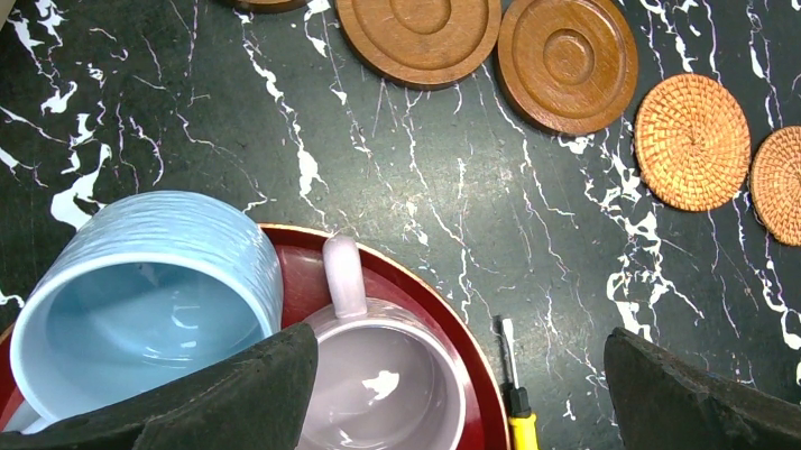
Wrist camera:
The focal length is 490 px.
Prompt: Euclidean distance, fingertips → the mauve cup @ <381, 432>?
Response: Distance is 145 mm.

Prompt: quick check: the woven coaster @ <691, 131> left or right of the tool tip
Response: Right, I think.

Prompt: Give the straight-line distance between the light blue cup @ <156, 297> and the tool tip.
Response: Around 200 mm to the light blue cup @ <156, 297>.

